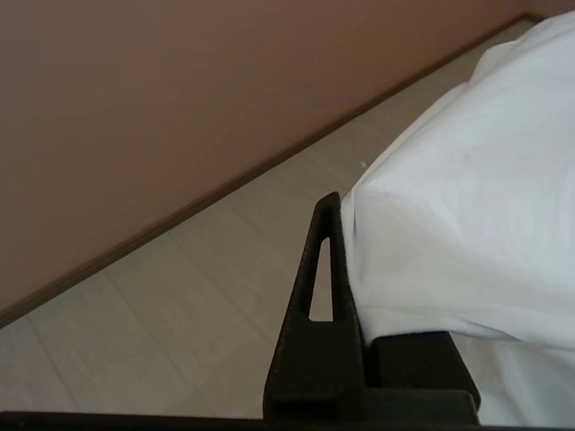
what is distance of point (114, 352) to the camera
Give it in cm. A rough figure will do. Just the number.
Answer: 98
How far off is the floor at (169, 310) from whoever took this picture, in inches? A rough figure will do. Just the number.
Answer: 41
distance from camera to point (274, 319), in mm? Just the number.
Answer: 992
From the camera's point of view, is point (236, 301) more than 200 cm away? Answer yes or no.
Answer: No
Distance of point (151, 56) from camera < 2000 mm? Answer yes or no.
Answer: Yes
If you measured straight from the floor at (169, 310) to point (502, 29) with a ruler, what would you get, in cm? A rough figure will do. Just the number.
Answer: 205
